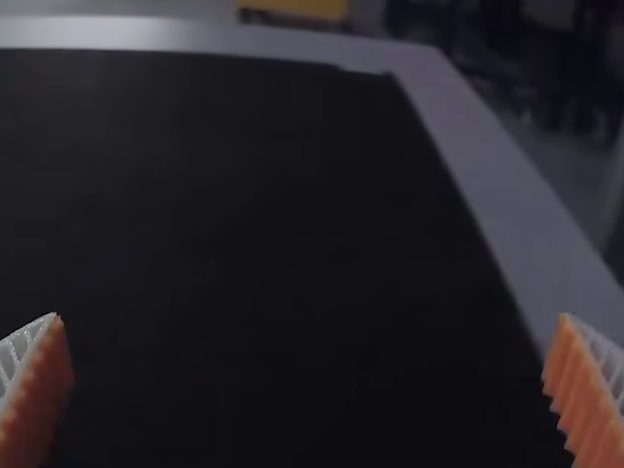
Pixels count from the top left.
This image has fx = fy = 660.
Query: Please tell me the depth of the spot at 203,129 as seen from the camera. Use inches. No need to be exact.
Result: Estimated at 26 in.
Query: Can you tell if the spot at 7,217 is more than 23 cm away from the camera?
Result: yes
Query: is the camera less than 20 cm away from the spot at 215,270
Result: no
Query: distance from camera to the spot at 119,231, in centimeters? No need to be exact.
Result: It's about 47 cm away.
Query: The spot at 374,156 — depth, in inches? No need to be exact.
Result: 25 in from the camera.
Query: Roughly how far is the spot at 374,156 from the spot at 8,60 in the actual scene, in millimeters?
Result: Approximately 526 mm.
